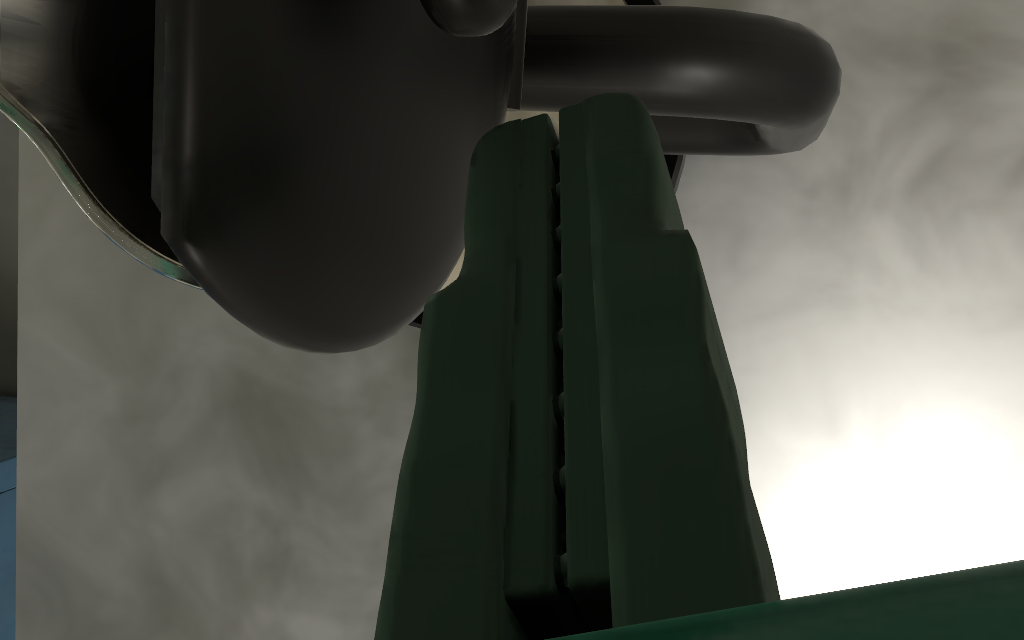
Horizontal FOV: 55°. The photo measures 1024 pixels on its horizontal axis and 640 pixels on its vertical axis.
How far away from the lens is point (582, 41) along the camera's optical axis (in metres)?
0.21

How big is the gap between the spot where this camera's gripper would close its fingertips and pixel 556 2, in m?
0.12

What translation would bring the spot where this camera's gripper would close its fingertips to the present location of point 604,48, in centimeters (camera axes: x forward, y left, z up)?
(6.8, -1.1, 2.8)

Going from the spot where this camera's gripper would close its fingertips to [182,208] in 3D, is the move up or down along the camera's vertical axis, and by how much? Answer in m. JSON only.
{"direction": "down", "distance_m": 0.018}

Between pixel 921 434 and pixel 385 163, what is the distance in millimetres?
325

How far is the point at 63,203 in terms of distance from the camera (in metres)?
0.48

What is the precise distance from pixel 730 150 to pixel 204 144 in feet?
0.84

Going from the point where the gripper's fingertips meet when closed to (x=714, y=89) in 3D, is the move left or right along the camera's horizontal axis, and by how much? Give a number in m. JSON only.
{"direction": "right", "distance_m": 0.034}

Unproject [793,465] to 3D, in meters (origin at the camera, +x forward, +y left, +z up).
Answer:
(0.413, -0.119, -0.061)

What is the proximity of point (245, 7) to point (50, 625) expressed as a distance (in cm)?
48.0

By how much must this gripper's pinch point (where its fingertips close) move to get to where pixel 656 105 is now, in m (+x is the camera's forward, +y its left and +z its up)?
(0.072, -0.022, 0.016)

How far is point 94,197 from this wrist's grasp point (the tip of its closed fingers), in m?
0.15

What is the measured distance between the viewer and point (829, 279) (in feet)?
1.32

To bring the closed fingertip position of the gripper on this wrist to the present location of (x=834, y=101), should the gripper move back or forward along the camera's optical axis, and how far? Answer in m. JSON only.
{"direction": "forward", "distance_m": 0.091}

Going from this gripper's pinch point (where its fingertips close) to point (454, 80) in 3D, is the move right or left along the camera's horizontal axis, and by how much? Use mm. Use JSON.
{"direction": "left", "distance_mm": 19}

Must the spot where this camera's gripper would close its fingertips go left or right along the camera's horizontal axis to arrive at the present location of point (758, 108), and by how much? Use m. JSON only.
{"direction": "right", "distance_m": 0.045}

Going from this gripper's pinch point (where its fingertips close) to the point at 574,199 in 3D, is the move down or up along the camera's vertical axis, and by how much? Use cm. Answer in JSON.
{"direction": "down", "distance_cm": 1.8}

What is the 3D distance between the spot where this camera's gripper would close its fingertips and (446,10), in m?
0.03

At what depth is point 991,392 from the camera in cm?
39.4

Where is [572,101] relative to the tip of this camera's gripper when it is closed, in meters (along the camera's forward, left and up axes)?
(0.077, -0.004, 0.018)
